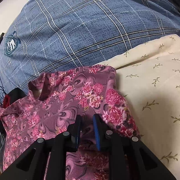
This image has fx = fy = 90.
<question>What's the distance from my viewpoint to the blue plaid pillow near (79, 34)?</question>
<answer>19.2 cm</answer>
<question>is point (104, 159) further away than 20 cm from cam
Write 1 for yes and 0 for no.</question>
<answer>0</answer>
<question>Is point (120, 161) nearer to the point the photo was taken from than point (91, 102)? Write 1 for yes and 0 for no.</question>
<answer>1</answer>
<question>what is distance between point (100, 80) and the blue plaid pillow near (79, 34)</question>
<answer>14.3 cm</answer>
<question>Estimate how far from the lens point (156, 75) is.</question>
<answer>11.8 cm</answer>
